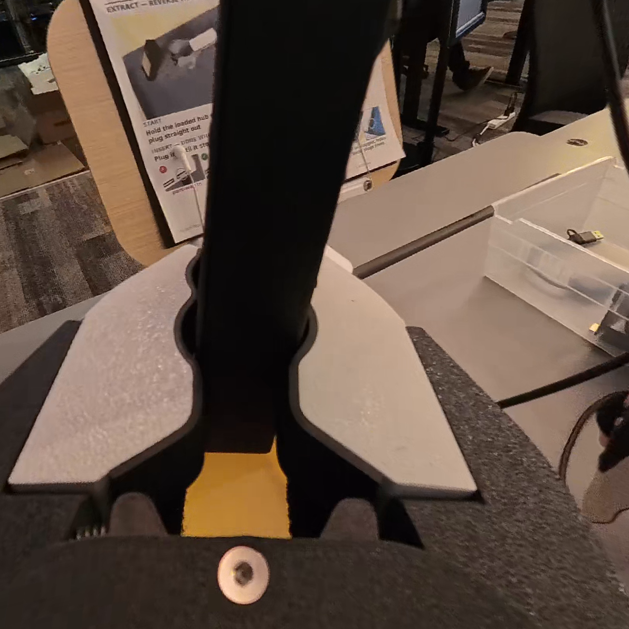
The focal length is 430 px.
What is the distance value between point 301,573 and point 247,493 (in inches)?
13.47

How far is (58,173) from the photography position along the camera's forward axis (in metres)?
2.393

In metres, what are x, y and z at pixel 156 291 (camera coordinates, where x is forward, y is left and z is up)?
(0.098, 0.039, 0.006)

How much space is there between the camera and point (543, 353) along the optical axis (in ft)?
1.612

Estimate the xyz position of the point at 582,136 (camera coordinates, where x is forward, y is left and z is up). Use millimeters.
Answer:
(957, -542, 379)

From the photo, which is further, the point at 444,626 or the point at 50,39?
the point at 50,39

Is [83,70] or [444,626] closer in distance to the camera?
[444,626]

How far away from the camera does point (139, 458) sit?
64 mm

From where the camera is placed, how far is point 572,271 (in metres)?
0.475

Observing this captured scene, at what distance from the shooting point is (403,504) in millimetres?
67

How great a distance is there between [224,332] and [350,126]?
4.3cm

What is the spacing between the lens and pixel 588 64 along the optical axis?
136.0 centimetres

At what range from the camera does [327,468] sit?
7.2 centimetres

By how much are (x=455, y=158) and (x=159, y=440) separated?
869 mm

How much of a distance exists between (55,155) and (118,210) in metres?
2.948

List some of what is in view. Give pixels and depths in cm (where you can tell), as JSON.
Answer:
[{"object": "long black hub", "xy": [290, 44], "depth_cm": 5.0}, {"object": "black cable", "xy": [619, 98]}, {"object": "clear plastic bin", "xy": [553, 252]}]

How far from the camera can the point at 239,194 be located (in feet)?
0.206
